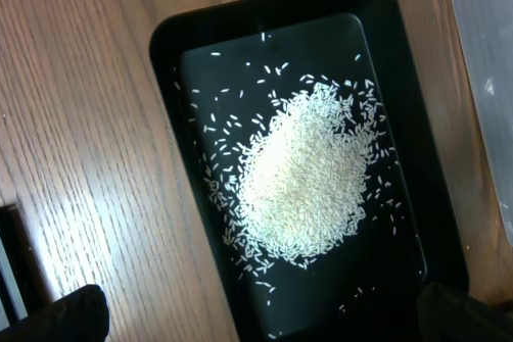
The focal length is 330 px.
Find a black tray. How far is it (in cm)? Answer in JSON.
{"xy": [386, 263], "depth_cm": 29.1}
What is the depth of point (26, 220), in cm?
24.9
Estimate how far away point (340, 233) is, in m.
0.284
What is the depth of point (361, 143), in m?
0.284
